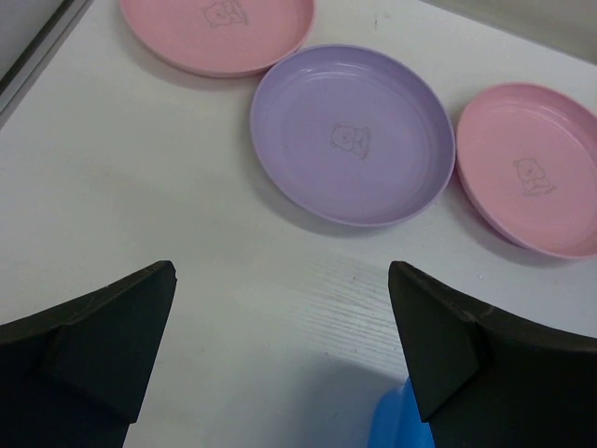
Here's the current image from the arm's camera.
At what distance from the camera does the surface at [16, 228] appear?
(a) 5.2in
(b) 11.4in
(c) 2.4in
(b)
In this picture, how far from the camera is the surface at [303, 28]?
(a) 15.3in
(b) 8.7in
(a)
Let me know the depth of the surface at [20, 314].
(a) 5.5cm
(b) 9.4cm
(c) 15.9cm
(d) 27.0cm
(d)
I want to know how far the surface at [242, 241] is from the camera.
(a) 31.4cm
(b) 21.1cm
(a)
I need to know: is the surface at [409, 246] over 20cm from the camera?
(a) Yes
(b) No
(a)
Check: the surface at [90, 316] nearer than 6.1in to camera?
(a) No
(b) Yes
(b)
